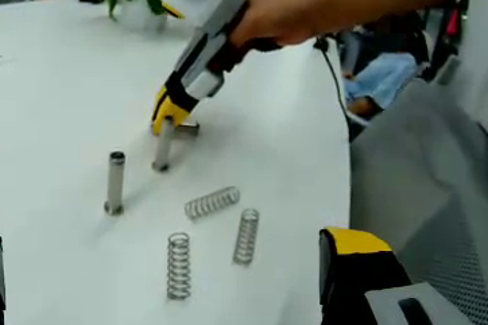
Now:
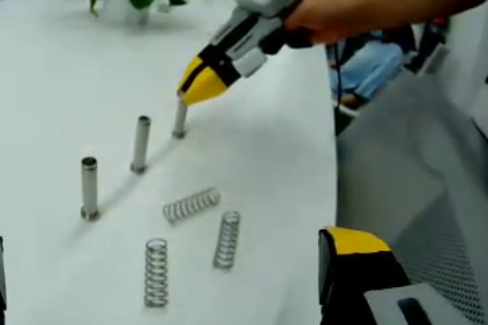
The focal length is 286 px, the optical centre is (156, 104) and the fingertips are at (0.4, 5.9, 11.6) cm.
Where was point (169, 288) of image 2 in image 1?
[191, 281]
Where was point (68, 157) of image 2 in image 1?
[85, 154]
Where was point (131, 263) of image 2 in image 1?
[152, 258]
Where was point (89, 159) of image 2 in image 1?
[117, 153]
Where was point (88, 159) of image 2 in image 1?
[116, 153]
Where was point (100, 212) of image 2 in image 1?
[123, 207]
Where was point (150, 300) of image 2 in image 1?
[172, 292]
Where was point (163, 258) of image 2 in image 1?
[186, 251]
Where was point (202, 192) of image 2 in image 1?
[223, 190]
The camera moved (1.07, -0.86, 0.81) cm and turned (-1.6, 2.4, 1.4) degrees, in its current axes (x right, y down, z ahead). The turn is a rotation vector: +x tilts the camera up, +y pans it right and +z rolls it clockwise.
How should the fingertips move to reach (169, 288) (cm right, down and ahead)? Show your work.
Same point in image 1: (191, 281)
Lens distortion: too large to triangulate
Depth ≈ 17.4 cm
Right of the camera ≈ 0.9 cm
Down from the camera ≈ 13.2 cm
Offset = (right, down, depth) − fingertips = (0.9, 13.2, 17.4) − (0.4, 5.9, 11.6) = (0.5, 7.3, 5.8) cm
Between the fingers? no
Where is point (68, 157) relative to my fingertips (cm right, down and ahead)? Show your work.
Same point in image 1: (85, 154)
Lens distortion: too large to triangulate
Depth ≈ 28.3 cm
Right of the camera ≈ -9.2 cm
Down from the camera ≈ 5.5 cm
Offset = (right, down, depth) − fingertips = (-9.2, 5.5, 28.3) − (0.4, 5.9, 11.6) = (-9.6, -0.4, 16.7) cm
Between the fingers? no
